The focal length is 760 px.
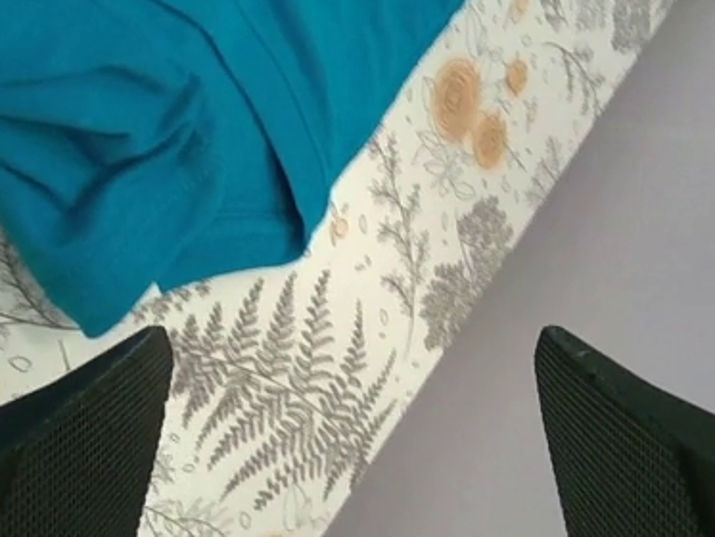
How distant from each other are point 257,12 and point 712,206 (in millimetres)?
320

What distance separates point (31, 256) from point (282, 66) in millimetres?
110

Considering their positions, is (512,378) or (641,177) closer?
(512,378)

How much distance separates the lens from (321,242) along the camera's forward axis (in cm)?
31.3

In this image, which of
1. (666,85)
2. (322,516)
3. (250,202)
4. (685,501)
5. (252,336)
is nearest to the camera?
(685,501)

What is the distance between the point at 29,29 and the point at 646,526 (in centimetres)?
17.3

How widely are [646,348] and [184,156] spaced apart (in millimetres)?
281

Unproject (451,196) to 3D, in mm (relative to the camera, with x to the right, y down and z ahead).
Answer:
(47, -36, 378)

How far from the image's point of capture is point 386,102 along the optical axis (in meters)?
0.315

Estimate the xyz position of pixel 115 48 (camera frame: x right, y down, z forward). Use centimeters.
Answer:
(-6.5, -5.9, 19.9)

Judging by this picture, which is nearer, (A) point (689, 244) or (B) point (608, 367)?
(B) point (608, 367)

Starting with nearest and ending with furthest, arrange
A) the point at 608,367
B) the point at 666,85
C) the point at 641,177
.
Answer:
1. the point at 608,367
2. the point at 641,177
3. the point at 666,85

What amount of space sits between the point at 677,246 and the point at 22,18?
1.236ft

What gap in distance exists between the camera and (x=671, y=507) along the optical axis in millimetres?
84

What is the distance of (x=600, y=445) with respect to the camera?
10.8cm

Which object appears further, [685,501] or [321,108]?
[321,108]

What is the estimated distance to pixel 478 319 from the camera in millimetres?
443

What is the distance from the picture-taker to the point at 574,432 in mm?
121

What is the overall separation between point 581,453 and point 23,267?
0.169m

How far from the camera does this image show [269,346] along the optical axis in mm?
306

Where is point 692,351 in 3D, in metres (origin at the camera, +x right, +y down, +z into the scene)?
(0.176, 0.044, 0.395)

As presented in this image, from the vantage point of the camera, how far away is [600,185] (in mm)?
488

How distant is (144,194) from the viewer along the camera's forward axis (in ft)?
0.734
